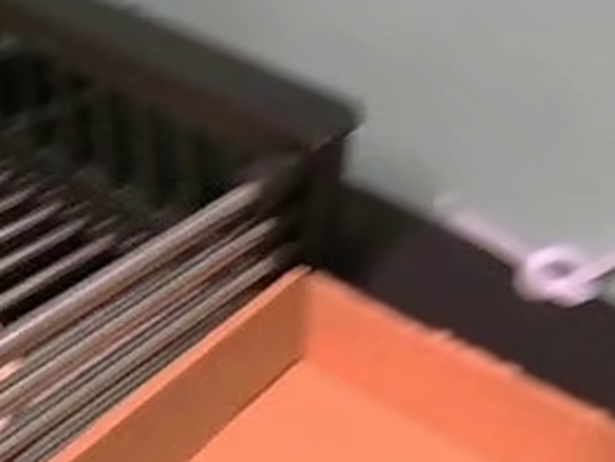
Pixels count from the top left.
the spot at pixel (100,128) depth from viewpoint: 38.1cm
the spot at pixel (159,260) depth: 27.4cm
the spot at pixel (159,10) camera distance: 48.8cm
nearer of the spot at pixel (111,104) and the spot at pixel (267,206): The spot at pixel (267,206)
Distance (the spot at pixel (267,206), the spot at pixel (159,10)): 21.6cm
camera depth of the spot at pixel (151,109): 34.7cm
